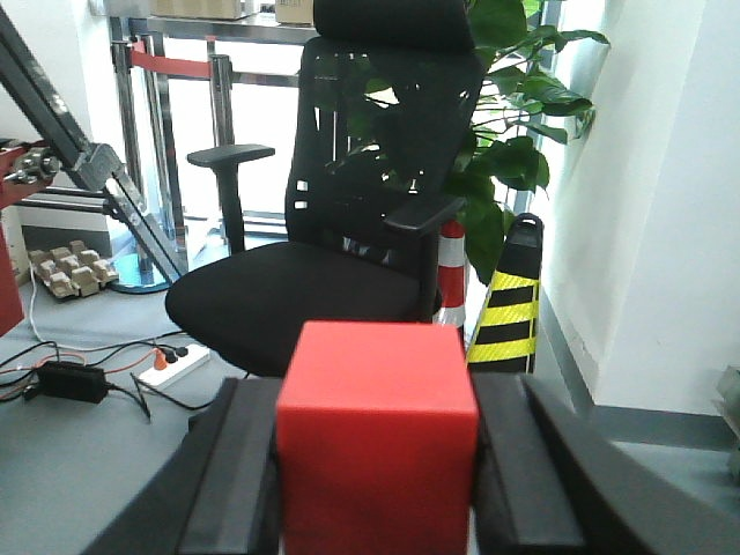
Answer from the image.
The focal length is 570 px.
From the camera, how far is the magnetic block at column 378, row 439? Roughly is fine. Say it as you would aloud. Nine centimetres
Depth-wise, which is further back, the surface at column 671, row 176 or the surface at column 133, row 421? The surface at column 133, row 421
For my depth test, please say which of the surface at column 616, row 310 and the surface at column 547, row 448 is the farther object. The surface at column 616, row 310
